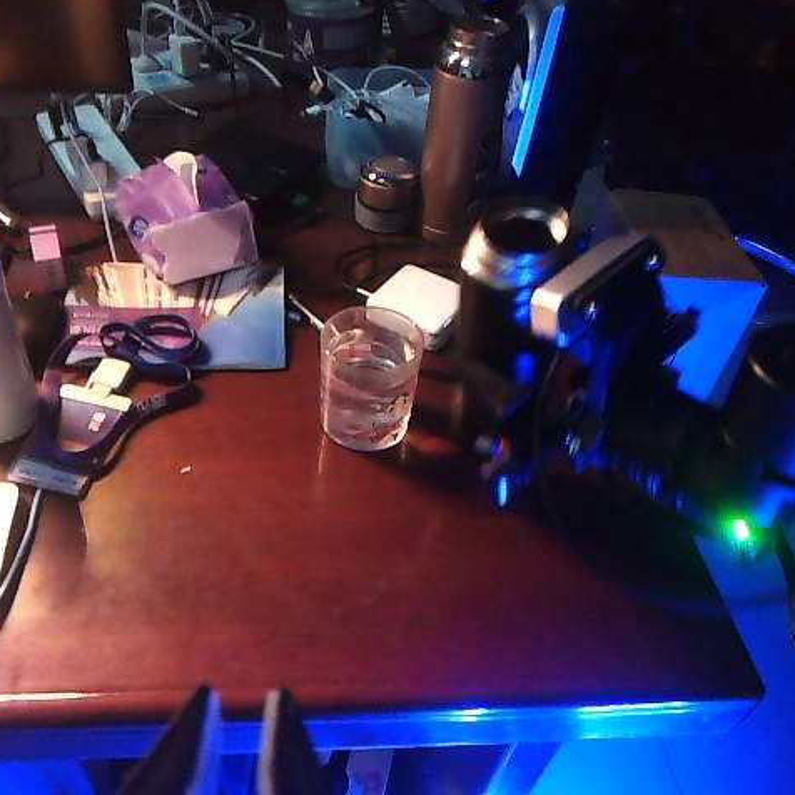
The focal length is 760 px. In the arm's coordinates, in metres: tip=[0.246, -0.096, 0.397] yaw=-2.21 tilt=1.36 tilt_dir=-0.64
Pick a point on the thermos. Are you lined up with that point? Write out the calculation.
Thermos: pixel (503, 319)
Where the gripper would land, going straight down: below the picture
Error right in the picture ≈ 0.108 m
Error up in the picture ≈ 0.302 m
Picture right, in the arm's axes = (cos(yaw), sin(yaw)) = (cos(-2.21), sin(-2.21)) = (-0.597, -0.803)
Picture up, in the arm's axes = (-sin(yaw), cos(yaw)) = (0.803, -0.597)
Move = error right × picture right + error up × picture up = 0.108 × (-0.597, -0.803) + 0.302 × (0.803, -0.597) = (0.178, -0.267) m
Target = tip + move = (0.246, -0.096) + (0.178, -0.267) = (0.424, -0.363) m
Distance to move = √(0.178² + (-0.267)²) = 0.321 m
Lined up (within 0.02 m)? 0.321 ≥ 0.02, so no
